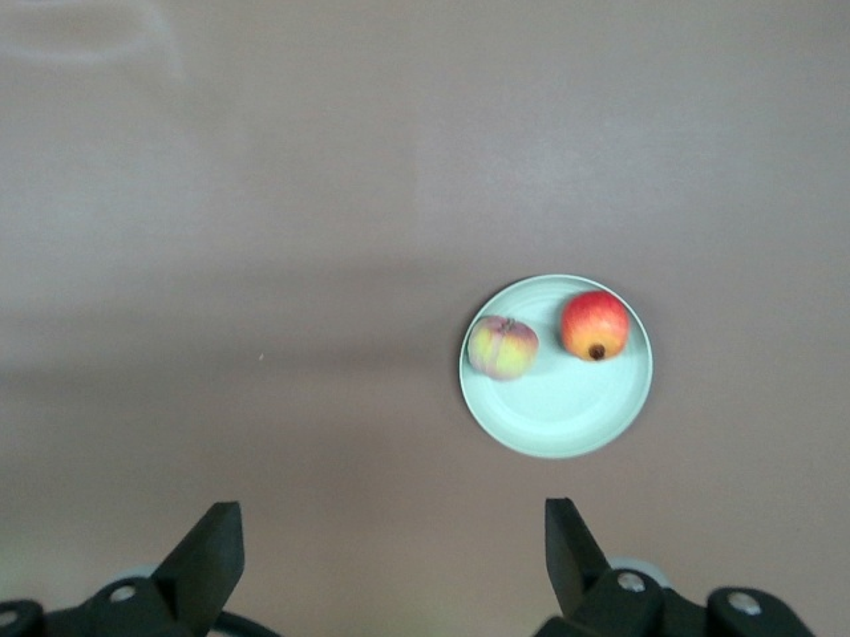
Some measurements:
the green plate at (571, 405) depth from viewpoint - 25 in
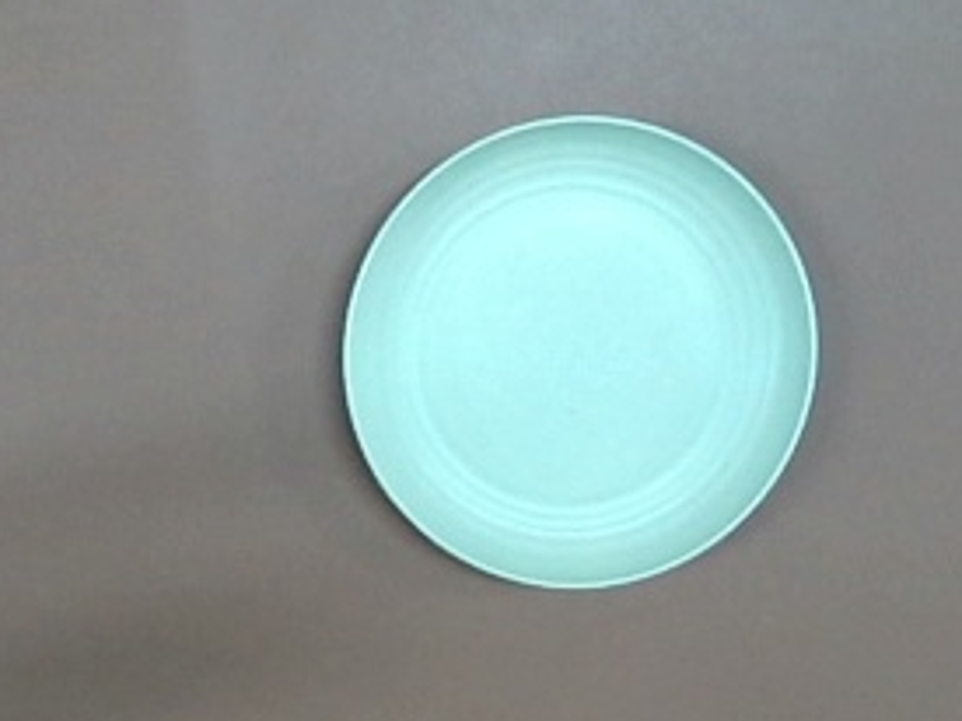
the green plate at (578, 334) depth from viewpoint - 26 in
